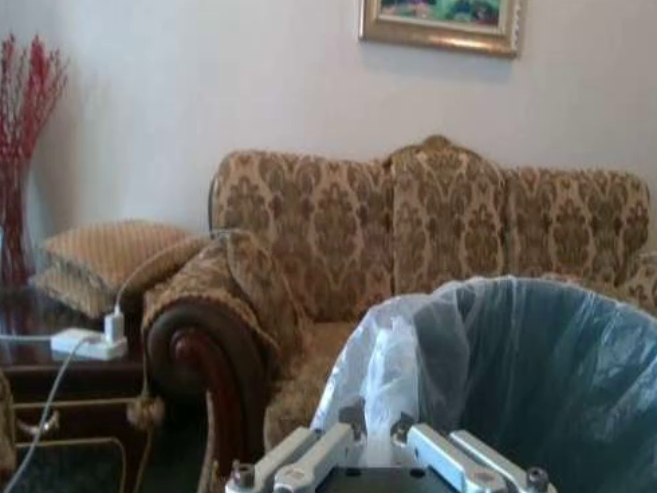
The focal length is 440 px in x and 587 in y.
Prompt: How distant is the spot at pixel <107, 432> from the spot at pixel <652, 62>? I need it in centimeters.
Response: 285.0cm

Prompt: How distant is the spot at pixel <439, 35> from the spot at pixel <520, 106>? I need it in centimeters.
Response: 51.8cm

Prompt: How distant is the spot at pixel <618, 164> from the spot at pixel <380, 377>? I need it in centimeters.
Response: 266.1cm

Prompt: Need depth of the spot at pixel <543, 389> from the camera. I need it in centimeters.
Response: 27.6cm

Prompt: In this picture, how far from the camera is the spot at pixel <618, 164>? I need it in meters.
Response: 2.325m

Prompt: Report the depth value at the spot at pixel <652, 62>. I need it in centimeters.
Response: 229.5cm

